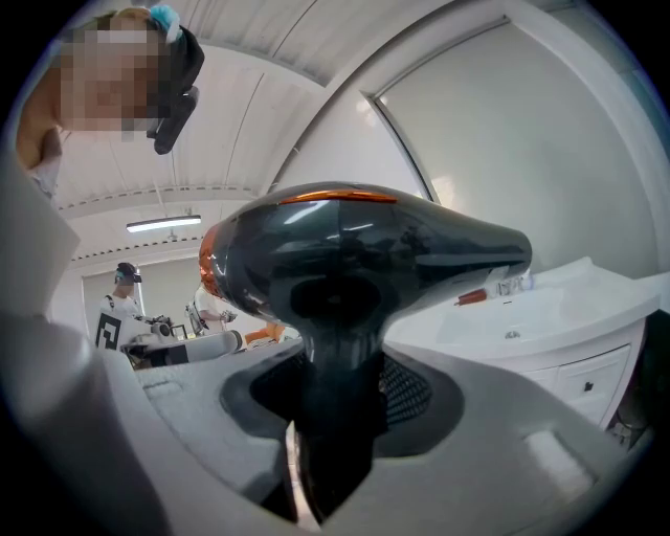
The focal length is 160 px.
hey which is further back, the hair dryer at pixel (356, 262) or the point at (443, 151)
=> the point at (443, 151)
